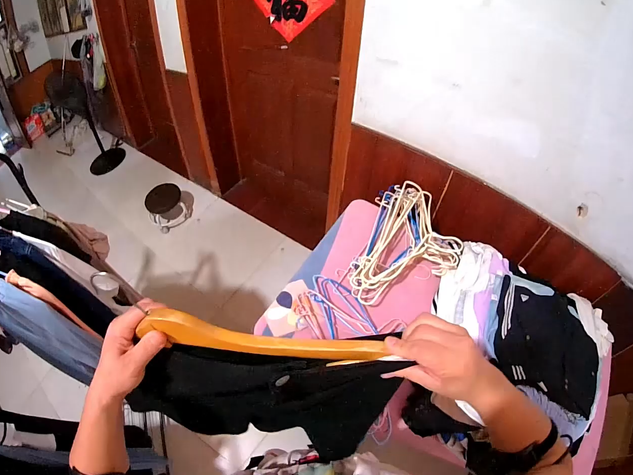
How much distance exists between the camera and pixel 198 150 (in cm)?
182.9

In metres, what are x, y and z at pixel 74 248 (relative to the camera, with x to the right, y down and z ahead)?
(-0.525, 0.021, 0.520)

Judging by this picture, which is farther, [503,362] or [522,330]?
[522,330]

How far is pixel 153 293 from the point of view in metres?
1.720

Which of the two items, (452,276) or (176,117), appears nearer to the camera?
(452,276)

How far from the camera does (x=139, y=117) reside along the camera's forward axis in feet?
6.975

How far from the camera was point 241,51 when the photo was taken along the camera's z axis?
1437mm

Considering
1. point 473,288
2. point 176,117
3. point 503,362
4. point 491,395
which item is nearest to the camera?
point 491,395

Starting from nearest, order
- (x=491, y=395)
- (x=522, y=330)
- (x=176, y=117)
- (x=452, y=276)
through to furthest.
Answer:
(x=491, y=395) < (x=522, y=330) < (x=452, y=276) < (x=176, y=117)

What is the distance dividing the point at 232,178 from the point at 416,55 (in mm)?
1555

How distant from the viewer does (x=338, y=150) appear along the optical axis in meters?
1.200

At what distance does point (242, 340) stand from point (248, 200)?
185.5 centimetres

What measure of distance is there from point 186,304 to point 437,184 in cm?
147.9

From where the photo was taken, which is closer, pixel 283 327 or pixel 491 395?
pixel 491 395

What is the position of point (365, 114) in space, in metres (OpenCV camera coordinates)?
(0.174, -0.437, 1.027)

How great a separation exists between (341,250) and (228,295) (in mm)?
989

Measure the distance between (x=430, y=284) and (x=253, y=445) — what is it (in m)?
1.037

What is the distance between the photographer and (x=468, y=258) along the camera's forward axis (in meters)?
0.847

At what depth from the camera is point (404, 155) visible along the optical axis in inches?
41.39

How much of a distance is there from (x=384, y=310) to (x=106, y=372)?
72.2 cm

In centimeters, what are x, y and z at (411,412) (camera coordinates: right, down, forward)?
(22.8, 41.7, 63.0)

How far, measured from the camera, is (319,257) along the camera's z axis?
0.917 m

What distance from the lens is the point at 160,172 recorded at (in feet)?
7.809
